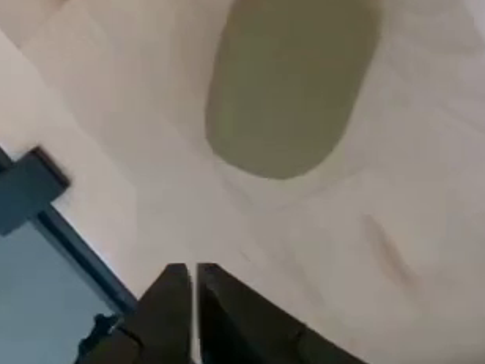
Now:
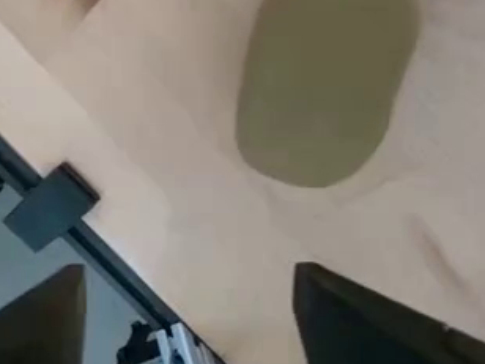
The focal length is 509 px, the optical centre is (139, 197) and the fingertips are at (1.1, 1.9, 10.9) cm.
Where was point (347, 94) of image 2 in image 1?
[310, 91]
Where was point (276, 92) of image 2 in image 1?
[244, 85]
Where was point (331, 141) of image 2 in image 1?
[295, 137]
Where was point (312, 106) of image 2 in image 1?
[278, 100]
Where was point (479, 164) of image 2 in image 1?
[430, 166]
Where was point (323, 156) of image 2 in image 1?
[288, 150]
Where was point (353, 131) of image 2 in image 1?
[314, 129]
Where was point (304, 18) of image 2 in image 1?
[274, 16]
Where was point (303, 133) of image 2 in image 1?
[268, 126]
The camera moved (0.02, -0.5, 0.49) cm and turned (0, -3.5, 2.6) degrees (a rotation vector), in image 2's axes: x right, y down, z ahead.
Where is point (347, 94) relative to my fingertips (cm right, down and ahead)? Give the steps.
In image 1: (310, 91)
Lens distortion: small
Without the rotation = (310, 91) rotated by (0, 3.5, -2.6) degrees = (340, 80)
Disparity in y = 80 − 94 = -14 px
Pixels from centre = 80 − 197 = -117 px
Depth = (focal length × move down − pixels from centre × move ahead) ÷ disparity = (509 × (-0.5) − (-117) × 0.49) ÷ (-14) = (-254.5 − (-57.33)) ÷ (-14) = -197.17 ÷ (-14) = 14.1 cm
Right of the camera = (x − centre x) × depth ÷ focal length = (347 − 139) × 14.1 ÷ 509 = 5.8 cm
Down from the camera = (y − centre y) × depth ÷ focal length = (94 − 197) × 14.1 ÷ 509 = -2.9 cm
From the fingertips = (right, down, depth) − fingertips = (5.8, -2.9, 14.1) − (1.1, 1.9, 10.9) = (4.7, -4.8, 3.2) cm
Between the fingers? no
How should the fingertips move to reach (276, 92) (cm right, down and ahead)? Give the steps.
In image 1: (244, 85)
Lens distortion: small
Without the rotation = (244, 85) rotated by (0, 3.5, -2.6) degrees = (272, 78)
Disparity in y = 78 − 92 = -14 px
Pixels from centre = 78 − 197 = -119 px
Depth = (focal length × move down − pixels from centre × move ahead) ÷ disparity = (509 × (-0.5) − (-119) × 0.49) ÷ (-14) = (-254.5 − (-58.31)) ÷ (-14) = -196.19 ÷ (-14) = 14.0 cm
Right of the camera = (x − centre x) × depth ÷ focal length = (276 − 139) × 14.0 ÷ 509 = 3.8 cm
Down from the camera = (y − centre y) × depth ÷ focal length = (92 − 197) × 14.0 ÷ 509 = -2.9 cm
From the fingertips = (right, down, depth) − fingertips = (3.8, -2.9, 14.0) − (1.1, 1.9, 10.9) = (2.7, -4.8, 3.1) cm
Between the fingers? no
